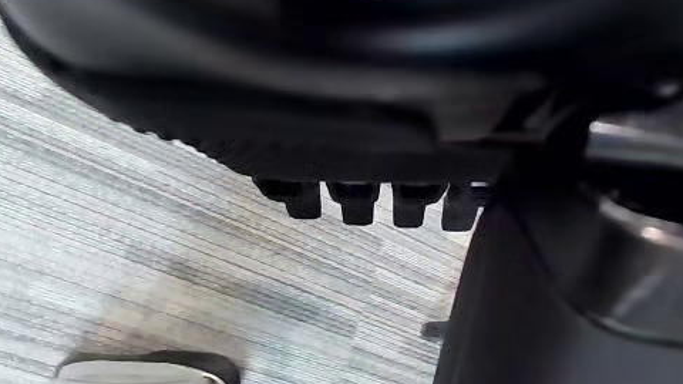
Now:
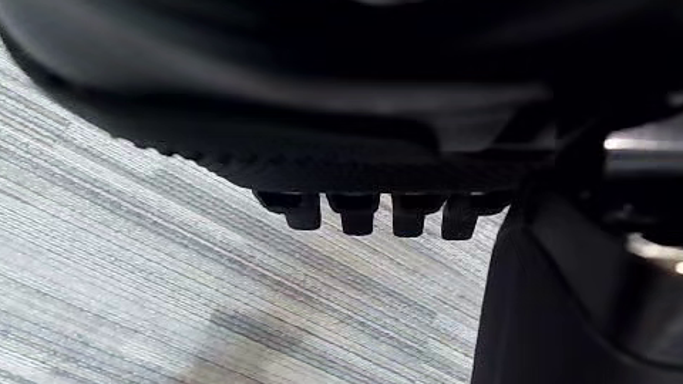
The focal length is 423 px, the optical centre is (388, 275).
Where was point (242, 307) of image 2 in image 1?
[159, 241]
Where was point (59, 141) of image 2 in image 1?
out of view
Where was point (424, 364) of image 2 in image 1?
[372, 294]
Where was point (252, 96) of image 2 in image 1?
on the gripper
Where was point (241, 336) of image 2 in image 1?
[162, 273]
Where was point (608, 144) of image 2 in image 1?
moved
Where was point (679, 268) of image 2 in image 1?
moved
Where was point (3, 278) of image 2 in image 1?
out of view
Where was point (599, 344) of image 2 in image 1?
on the gripper
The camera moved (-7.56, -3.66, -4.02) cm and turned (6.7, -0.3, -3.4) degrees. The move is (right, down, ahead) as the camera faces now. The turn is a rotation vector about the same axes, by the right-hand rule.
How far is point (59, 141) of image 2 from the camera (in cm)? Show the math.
Same point in image 1: out of view, so can't triangulate
Estimated depth ≈ 48.7 cm
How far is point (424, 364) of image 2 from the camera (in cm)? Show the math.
Same point in image 1: (372, 294)
Lens distortion: small
Corrected for the turn = (372, 294) rotated by (-6.7, 0.3, 3.4) degrees = (371, 343)
Shift in x = 371 - 424 = -53 px
Pixels from centre = 371 - 388 = -17 px
Depth = (focal length × move right - pixels from centre × move ahead) / shift = (423 × (-7.56) - (-17) × (-4.02)) / (-53) = (-3197.88 - 68.34) / (-53) = -3266.22 / (-53) = 61.6 cm
